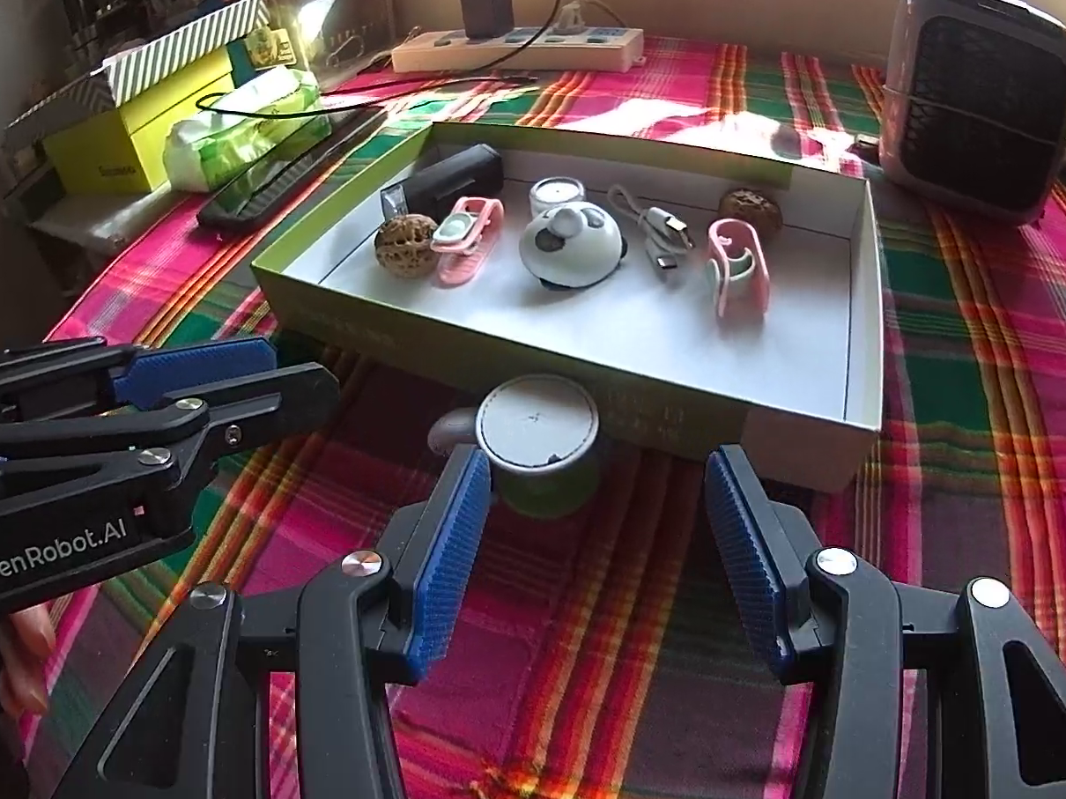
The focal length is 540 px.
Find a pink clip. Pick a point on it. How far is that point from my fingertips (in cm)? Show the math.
Where the fingertips would meet: pixel (596, 471), depth: about 12.9 cm
Pink clip: pixel (466, 237), depth: about 23.0 cm
Ahead = object depth - fingertip depth = 23.0 - 12.9 = 10.1 cm
Right of the fingertips: about -5.6 cm
Down from the fingertips: about -7.3 cm
Straight-line distance = sqrt(ahead^2 + right^2 + down^2) = sqrt(10.1^2 + (-5.6)^2 + (-7.3)^2) = 13.7 cm
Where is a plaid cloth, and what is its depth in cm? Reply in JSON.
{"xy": [520, 734], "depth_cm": 10.9}
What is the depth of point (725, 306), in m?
0.22
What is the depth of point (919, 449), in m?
0.16
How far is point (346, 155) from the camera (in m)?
0.35
